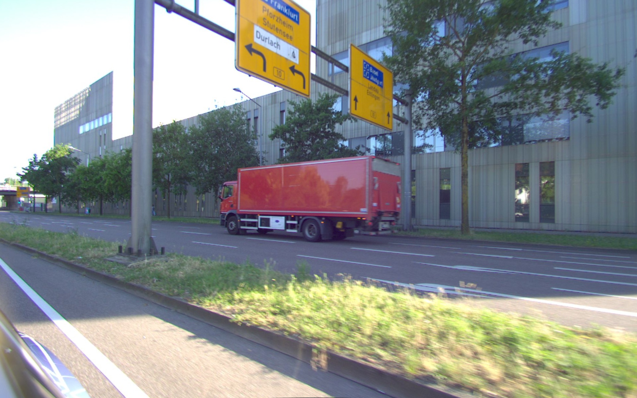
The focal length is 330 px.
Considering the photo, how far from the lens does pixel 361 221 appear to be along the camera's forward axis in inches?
523

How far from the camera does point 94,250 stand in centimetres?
917

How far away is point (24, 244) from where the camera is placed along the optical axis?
35.6 ft

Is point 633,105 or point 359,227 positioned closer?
point 359,227

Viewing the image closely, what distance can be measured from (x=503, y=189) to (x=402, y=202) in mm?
13425

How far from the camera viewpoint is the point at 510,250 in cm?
1228

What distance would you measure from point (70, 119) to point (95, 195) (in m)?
46.0

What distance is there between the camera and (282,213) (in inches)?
597

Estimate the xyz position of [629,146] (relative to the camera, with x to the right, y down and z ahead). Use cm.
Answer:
(1710, -273, 1791)

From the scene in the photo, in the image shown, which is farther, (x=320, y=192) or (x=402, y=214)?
(x=320, y=192)

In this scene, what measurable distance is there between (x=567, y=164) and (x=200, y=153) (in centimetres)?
2557

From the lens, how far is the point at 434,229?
20912 millimetres

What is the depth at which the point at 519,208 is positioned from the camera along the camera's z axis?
69.1ft

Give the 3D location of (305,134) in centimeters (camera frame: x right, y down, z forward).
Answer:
(-52, -403, 2168)

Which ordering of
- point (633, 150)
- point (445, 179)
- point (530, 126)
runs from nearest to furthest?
point (633, 150) → point (530, 126) → point (445, 179)

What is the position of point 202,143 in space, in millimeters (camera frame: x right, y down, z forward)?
(-9175, -4400, 27301)

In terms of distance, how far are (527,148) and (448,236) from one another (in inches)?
378

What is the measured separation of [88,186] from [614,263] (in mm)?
53708

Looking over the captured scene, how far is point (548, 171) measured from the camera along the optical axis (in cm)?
2018

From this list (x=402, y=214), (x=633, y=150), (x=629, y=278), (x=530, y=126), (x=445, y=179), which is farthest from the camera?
(x=445, y=179)

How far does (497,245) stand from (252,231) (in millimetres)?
11197

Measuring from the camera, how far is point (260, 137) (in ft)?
97.7

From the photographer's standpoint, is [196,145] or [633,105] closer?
[633,105]
